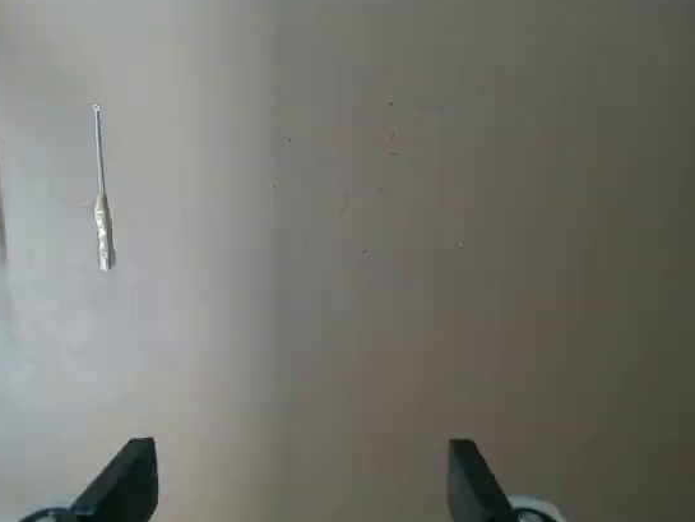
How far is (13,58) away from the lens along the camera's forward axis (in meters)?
0.564

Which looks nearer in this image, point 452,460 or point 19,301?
point 452,460

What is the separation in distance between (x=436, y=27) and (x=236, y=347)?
443 millimetres

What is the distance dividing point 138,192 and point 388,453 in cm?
45.1

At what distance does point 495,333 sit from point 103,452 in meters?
0.529

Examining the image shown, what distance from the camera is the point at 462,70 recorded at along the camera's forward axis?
565 millimetres

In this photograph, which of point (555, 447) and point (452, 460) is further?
point (555, 447)

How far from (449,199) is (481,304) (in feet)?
0.436

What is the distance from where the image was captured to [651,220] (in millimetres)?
588

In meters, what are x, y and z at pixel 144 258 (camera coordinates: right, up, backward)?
(-0.248, 0.003, -0.597)

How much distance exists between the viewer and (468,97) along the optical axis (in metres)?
0.569

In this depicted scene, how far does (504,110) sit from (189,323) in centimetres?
45.3

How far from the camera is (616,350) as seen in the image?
61.0cm

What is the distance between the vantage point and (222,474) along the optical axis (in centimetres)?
63.6

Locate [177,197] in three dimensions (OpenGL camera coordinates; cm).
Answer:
(-20.3, 7.6, -58.6)

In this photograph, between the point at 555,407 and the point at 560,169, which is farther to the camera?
the point at 555,407

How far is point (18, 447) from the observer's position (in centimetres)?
63.2

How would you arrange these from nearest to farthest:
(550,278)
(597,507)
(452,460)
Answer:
1. (452,460)
2. (550,278)
3. (597,507)

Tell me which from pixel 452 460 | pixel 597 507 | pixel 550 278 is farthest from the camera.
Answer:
pixel 597 507

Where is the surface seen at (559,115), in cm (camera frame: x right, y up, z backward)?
(24.1, 16.6, -57.1)

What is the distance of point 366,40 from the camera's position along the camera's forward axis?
1.839ft

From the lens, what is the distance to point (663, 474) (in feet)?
2.075

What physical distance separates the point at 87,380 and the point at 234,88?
1.346ft
